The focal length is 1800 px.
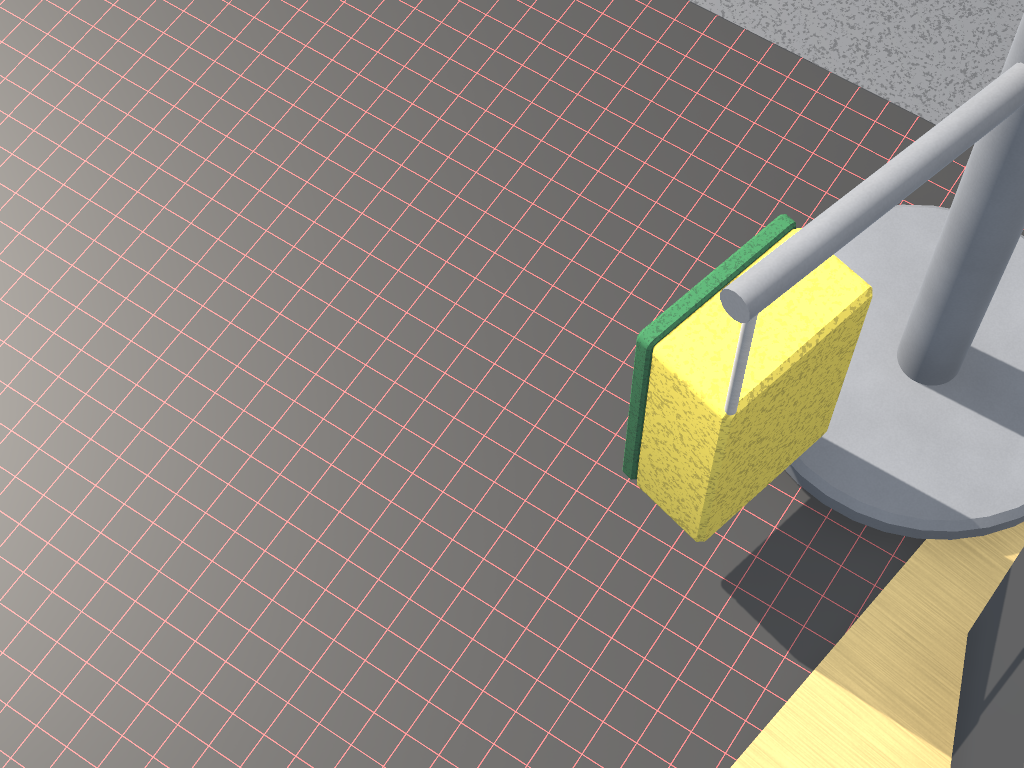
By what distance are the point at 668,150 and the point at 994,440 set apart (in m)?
0.181

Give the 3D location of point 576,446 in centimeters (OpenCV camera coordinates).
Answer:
(2.4, 2.4, 68.0)

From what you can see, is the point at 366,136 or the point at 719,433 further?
the point at 366,136

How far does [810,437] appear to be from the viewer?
0.620 meters

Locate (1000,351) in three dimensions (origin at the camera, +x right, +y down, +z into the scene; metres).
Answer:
(0.184, -0.012, 0.678)

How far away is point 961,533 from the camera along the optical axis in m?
0.651

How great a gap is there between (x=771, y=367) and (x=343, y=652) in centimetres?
20.4

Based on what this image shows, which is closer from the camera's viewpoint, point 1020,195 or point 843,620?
point 1020,195

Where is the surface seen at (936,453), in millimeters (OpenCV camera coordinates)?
(156, 25, 659)

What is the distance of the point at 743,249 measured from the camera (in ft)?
1.812

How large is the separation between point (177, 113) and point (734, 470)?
309 mm

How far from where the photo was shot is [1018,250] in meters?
0.698

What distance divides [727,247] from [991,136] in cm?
18.9

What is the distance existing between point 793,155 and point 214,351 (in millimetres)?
248

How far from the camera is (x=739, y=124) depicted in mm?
745

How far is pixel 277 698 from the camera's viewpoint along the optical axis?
0.637 meters

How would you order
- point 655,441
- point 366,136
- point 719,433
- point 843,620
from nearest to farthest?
1. point 719,433
2. point 655,441
3. point 843,620
4. point 366,136

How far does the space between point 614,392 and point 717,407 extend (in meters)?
0.163

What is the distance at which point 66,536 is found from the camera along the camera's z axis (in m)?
0.667

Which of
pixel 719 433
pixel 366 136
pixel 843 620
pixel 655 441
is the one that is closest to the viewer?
pixel 719 433

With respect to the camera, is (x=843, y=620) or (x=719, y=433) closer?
(x=719, y=433)

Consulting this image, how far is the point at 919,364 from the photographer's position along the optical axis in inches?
26.04

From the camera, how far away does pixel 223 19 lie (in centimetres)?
77.4
